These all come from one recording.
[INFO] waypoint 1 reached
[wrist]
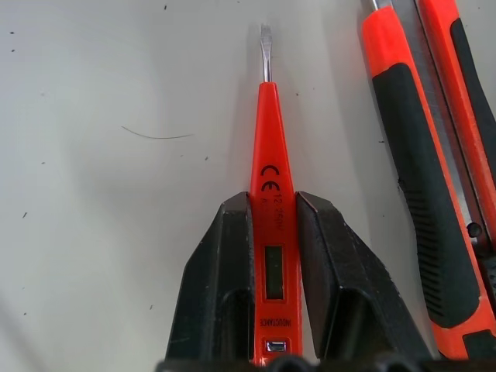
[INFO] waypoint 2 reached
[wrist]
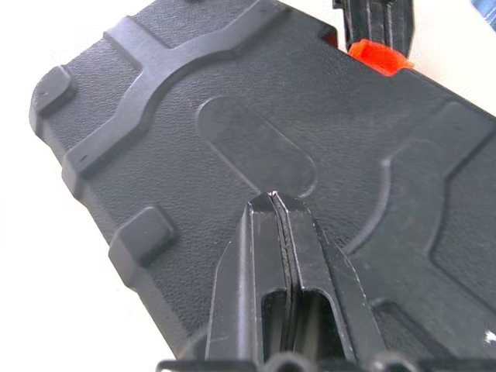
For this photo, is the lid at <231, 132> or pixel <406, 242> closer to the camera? Looks like pixel <406, 242>.
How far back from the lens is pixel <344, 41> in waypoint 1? About 9.7 cm.
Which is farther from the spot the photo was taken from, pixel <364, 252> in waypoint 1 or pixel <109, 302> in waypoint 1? I'd go with pixel <109, 302> in waypoint 1.
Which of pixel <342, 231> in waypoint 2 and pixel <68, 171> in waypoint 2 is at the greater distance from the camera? Looks like pixel <68, 171> in waypoint 2.
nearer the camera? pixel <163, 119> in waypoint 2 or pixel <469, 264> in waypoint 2 Pixel <469, 264> in waypoint 2 is closer.
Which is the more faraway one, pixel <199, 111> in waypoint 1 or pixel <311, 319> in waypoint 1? It's pixel <199, 111> in waypoint 1.
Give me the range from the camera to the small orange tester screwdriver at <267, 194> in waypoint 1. It's 9.5 cm away.
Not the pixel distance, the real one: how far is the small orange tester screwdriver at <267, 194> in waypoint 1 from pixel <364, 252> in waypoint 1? roughly 3.5 cm
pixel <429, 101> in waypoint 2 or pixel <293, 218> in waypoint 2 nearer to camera Pixel <293, 218> in waypoint 2, it seems.
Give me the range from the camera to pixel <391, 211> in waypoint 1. Looks like 10.0 cm.
